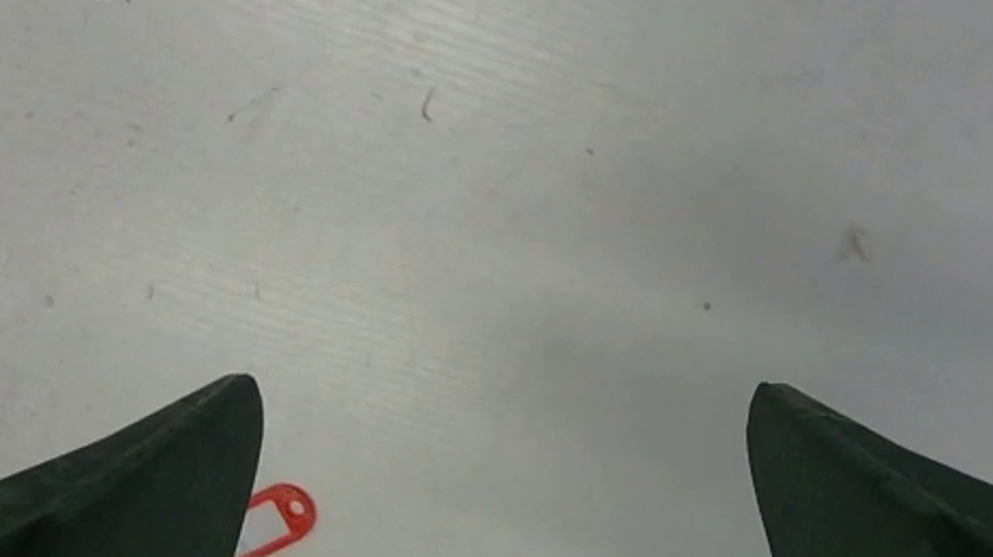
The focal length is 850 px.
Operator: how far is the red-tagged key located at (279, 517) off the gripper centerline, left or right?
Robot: Roughly 8.5 cm left.
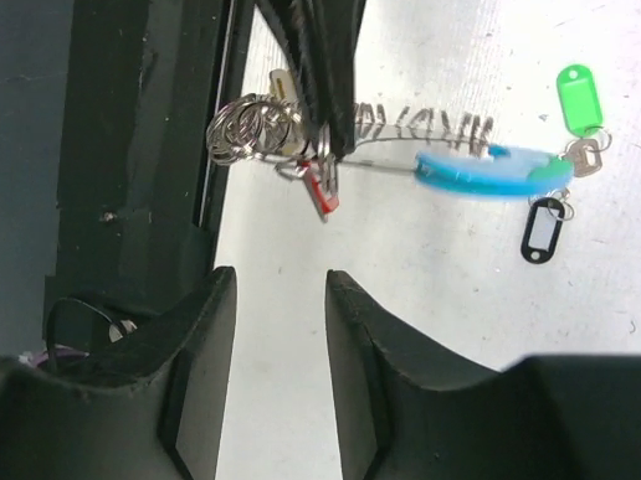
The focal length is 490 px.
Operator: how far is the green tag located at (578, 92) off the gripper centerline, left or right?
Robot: Roughly 19.9 cm right.
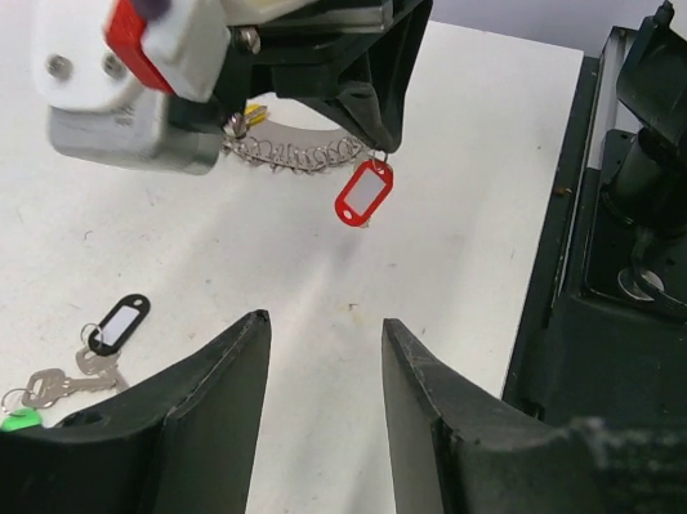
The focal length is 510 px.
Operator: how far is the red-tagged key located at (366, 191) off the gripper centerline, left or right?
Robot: Roughly 1.8 cm right.
